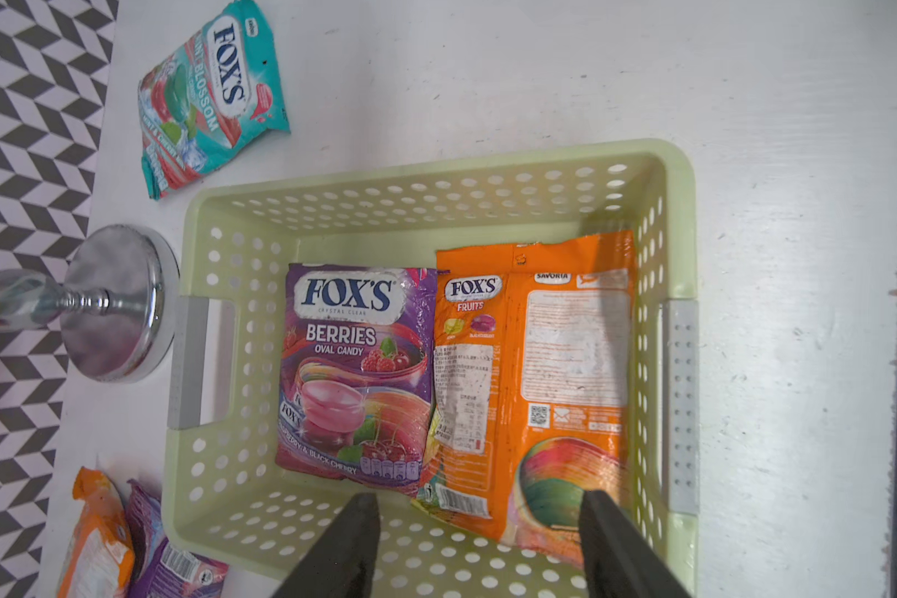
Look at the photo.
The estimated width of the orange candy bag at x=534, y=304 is 4.5 inches.
